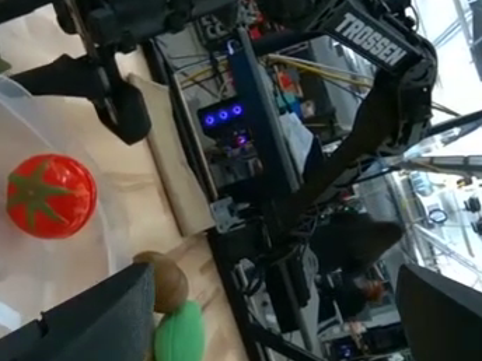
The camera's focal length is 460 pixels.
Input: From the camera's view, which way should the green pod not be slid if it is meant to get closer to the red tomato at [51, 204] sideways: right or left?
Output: right
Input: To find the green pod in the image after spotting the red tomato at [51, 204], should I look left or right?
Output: right
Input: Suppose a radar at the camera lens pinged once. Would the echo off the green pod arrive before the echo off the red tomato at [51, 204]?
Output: no
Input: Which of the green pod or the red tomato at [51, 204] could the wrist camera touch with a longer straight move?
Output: the green pod
